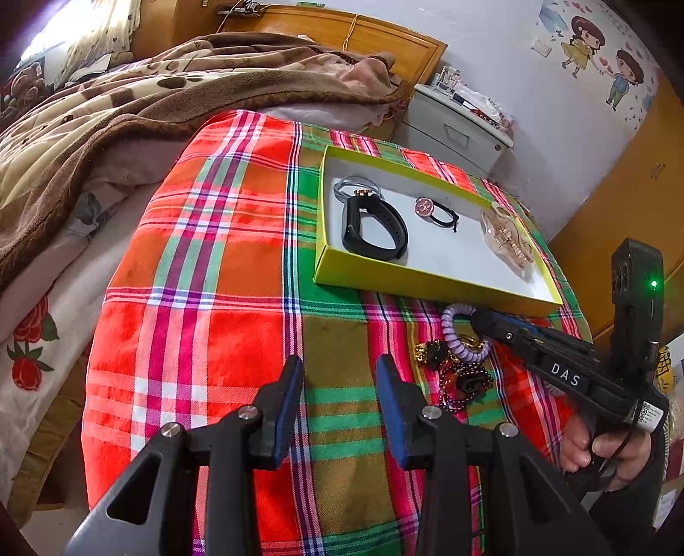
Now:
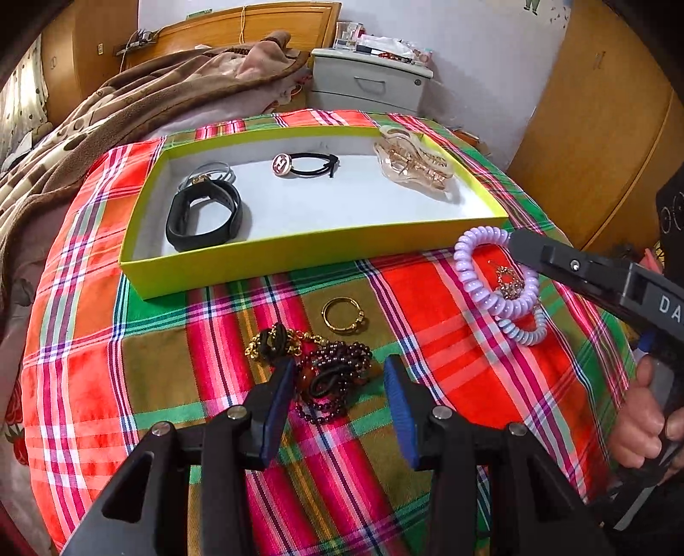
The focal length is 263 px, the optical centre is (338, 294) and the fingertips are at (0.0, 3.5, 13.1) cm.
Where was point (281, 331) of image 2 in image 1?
[445, 346]
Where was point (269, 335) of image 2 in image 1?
[432, 347]
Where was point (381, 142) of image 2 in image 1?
[490, 215]
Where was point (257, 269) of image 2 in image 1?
[413, 291]
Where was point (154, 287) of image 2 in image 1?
[335, 276]
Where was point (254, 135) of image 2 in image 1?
[398, 169]
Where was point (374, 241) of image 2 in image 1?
[483, 298]
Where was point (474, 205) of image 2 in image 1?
[541, 288]
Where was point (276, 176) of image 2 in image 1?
[417, 215]
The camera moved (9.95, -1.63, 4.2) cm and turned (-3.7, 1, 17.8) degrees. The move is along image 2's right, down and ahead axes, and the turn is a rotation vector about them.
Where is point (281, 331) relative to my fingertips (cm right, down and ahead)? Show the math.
Match in image 1: (445, 346)
Lens distortion: too large to triangulate
Depth ≈ 12.4 cm
Right of the camera = (x − centre x) × depth ÷ focal length = (281 − 338) × 12.4 ÷ 263 = -2.7 cm
Down from the camera = (y − centre y) × depth ÷ focal length = (331 − 294) × 12.4 ÷ 263 = 1.7 cm
Offset = (right, down, depth) − fingertips = (-2.7, 1.7, 12.4) − (0.0, 3.5, 13.1) = (-2.7, -1.8, -0.7) cm
Between the fingers? maybe
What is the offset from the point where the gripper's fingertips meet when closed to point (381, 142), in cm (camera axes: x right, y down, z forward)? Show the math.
Match in image 1: (490, 215)
Lens distortion: too large to triangulate
Depth ≈ 22.8 cm
Right of the camera ≈ 4.3 cm
Down from the camera ≈ -15.0 cm
Offset = (right, down, depth) − fingertips = (4.3, -15.0, 22.8) − (0.0, 3.5, 13.1) = (4.3, -18.5, 9.7) cm
Between the fingers? no
